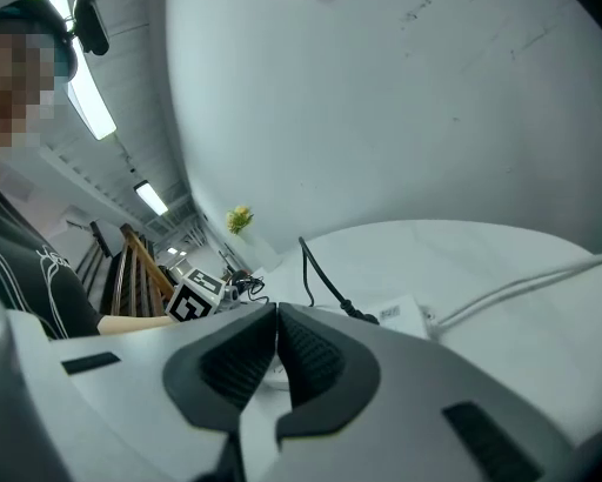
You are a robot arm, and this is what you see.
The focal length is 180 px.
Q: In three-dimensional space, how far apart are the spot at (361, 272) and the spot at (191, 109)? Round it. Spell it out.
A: One hundred thirty-five centimetres
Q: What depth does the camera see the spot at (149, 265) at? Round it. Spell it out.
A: Two hundred twenty-four centimetres
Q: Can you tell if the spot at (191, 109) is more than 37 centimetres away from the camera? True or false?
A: True
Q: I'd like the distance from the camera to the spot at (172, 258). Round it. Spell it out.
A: Three hundred eighty-nine centimetres
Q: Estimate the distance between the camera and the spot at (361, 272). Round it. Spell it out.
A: Thirty-six centimetres
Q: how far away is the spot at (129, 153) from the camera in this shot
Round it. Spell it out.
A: One hundred forty-three centimetres
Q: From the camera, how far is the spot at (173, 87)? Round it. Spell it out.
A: Eighty centimetres
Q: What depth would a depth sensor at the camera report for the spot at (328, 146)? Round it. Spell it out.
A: Forty-seven centimetres
